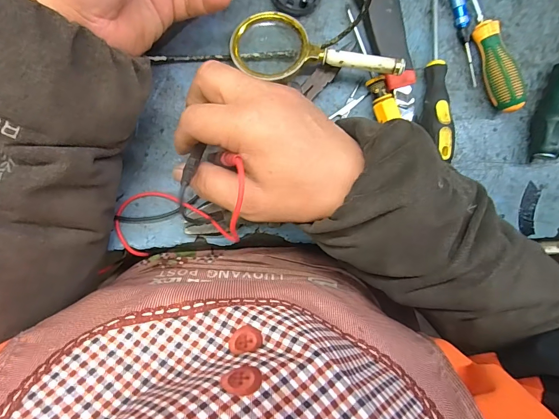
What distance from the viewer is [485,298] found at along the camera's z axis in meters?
0.255

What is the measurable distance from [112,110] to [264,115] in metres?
0.094

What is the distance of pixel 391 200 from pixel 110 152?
7.29 inches

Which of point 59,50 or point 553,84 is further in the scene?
point 553,84

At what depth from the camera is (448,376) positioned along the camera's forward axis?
214 mm

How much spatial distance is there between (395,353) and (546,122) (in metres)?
0.287

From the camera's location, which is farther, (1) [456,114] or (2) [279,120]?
(1) [456,114]

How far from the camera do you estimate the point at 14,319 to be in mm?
242

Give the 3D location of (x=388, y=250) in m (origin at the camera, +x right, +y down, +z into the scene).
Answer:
(0.073, 0.028, 0.243)

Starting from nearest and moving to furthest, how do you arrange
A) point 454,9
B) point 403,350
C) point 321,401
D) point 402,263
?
1. point 321,401
2. point 403,350
3. point 402,263
4. point 454,9

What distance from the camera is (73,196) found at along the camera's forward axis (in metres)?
0.230

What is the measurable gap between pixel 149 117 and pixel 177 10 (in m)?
0.095

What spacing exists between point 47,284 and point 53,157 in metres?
0.098

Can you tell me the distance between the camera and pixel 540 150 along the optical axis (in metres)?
0.350

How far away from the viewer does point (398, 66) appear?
0.304 meters

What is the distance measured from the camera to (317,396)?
0.149 m

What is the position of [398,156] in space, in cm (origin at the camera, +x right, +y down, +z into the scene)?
(7.5, -3.3, 22.6)

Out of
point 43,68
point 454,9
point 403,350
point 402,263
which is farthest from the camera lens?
point 454,9

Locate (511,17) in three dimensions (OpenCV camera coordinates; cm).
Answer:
(23.6, -19.5, 36.4)

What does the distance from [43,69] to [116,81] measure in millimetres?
38

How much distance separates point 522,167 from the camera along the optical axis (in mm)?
367

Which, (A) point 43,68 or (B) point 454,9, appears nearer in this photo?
(A) point 43,68

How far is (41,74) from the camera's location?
0.599 ft
